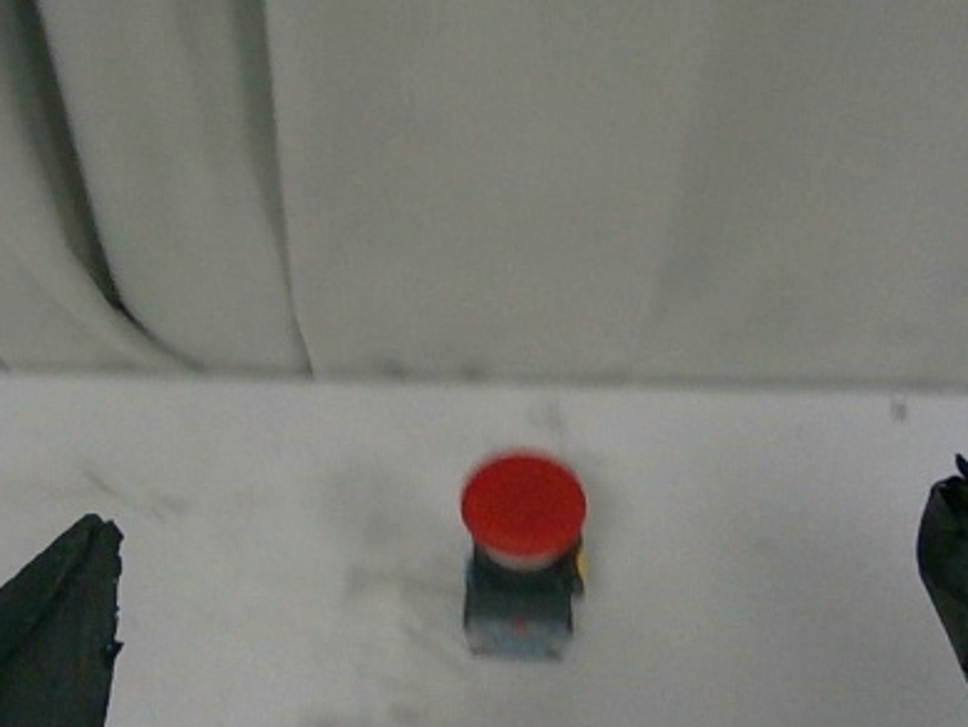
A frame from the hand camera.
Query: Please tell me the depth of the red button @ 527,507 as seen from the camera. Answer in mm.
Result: 294 mm
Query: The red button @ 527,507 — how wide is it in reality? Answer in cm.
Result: 3.5 cm
